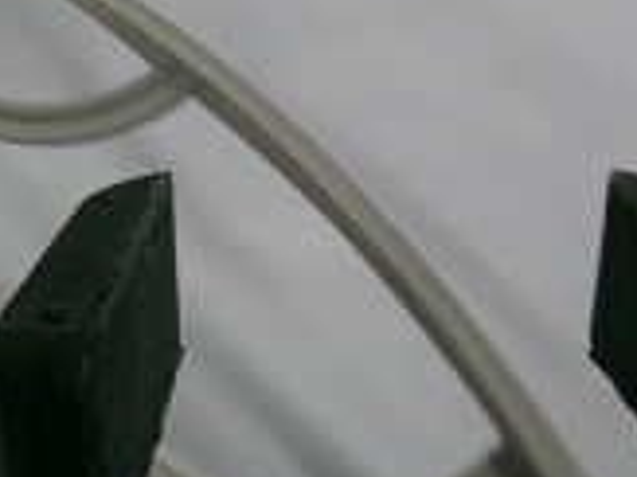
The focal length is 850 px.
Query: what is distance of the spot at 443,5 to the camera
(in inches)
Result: 13.1
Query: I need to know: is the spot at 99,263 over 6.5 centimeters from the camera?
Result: yep
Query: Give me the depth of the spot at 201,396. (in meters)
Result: 0.235
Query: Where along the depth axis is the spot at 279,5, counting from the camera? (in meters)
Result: 0.334
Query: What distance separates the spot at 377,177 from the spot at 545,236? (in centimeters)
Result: 5.7
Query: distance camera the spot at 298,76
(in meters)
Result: 0.310
